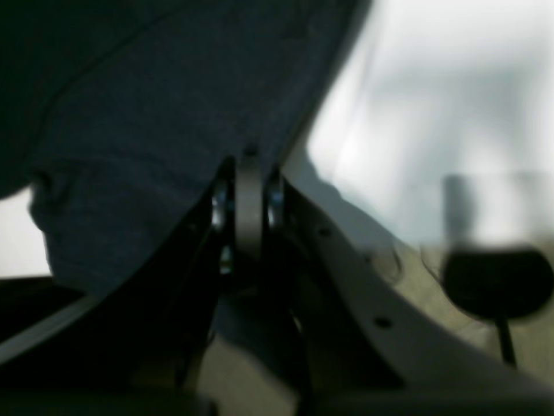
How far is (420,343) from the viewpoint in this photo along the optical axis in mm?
54

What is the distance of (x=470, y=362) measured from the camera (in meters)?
0.051

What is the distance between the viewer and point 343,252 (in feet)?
0.253

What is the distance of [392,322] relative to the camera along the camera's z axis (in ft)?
0.191

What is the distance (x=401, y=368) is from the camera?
0.159 feet

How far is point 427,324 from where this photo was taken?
0.060m
